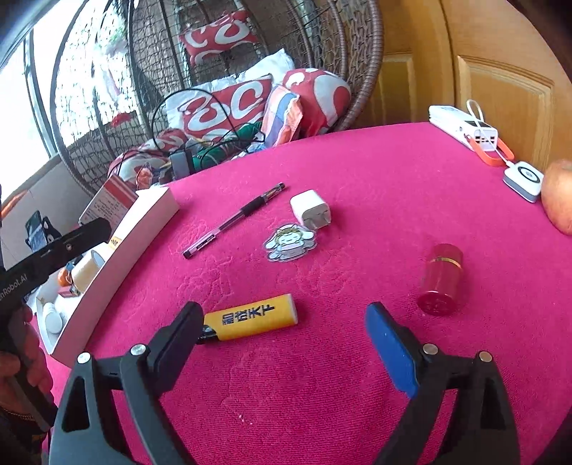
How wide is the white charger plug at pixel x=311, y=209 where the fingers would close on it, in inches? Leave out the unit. 1.2
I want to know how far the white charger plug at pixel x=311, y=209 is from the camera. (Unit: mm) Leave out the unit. 186
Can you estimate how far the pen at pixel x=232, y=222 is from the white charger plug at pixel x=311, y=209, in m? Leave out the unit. 0.097
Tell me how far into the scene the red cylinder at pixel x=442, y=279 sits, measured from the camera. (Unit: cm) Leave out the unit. 10.5
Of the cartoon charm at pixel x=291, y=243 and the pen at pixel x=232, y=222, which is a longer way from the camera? pen
